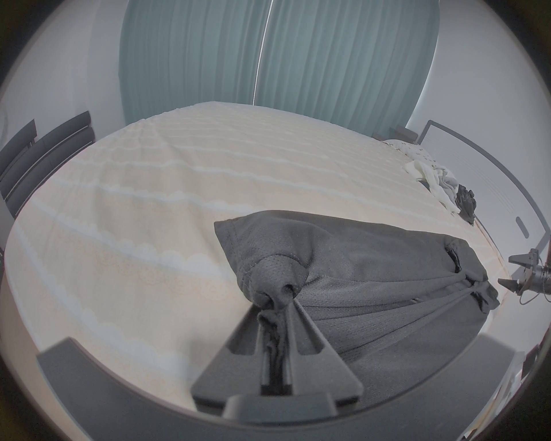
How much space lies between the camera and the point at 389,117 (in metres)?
1.189

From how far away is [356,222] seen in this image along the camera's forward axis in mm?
173

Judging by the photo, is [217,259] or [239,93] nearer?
[217,259]

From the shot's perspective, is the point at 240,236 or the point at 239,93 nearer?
the point at 240,236

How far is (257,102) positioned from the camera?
1177mm

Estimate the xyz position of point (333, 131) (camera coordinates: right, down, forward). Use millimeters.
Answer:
(315, -479, 696)

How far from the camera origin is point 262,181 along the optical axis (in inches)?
8.26

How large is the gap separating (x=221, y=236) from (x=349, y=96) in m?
1.724

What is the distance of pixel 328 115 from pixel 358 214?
4.982 ft

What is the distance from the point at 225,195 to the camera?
0.572 feet

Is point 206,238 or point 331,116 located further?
point 331,116

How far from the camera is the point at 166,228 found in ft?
0.413

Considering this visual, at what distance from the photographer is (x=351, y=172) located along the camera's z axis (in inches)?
12.36

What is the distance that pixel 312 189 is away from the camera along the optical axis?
222mm

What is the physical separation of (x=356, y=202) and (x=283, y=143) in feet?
0.772

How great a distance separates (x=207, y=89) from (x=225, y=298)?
1739 mm

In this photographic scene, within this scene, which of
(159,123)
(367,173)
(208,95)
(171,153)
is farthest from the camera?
(208,95)

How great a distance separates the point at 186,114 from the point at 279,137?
458 mm

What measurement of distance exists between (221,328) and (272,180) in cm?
19.2

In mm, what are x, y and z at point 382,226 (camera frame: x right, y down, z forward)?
(150, 8, 180)

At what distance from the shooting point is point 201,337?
0.075 meters

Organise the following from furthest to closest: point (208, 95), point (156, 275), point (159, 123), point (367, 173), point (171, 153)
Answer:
point (208, 95) > point (159, 123) > point (367, 173) > point (171, 153) > point (156, 275)

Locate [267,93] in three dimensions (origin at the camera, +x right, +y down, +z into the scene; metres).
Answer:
(-0.068, -1.175, 1.114)
